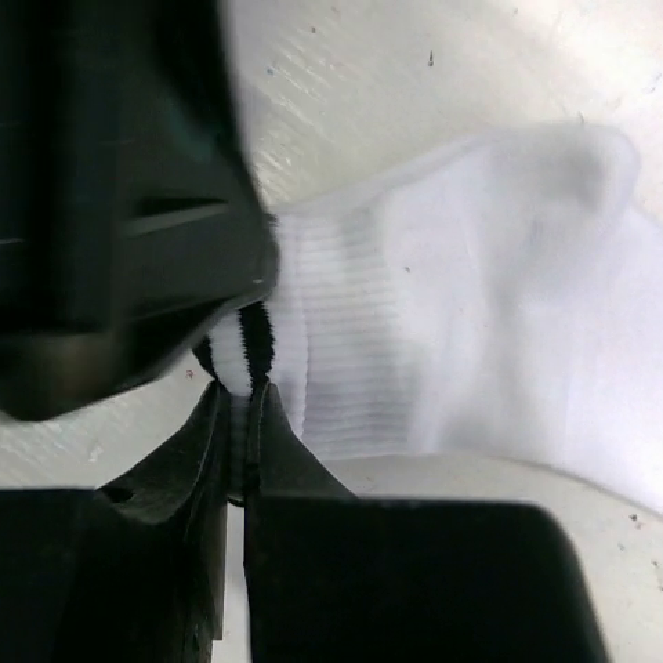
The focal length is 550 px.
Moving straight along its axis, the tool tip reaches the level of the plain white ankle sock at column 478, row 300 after 28 mm.
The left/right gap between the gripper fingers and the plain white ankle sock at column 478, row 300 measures 68 mm to the right.
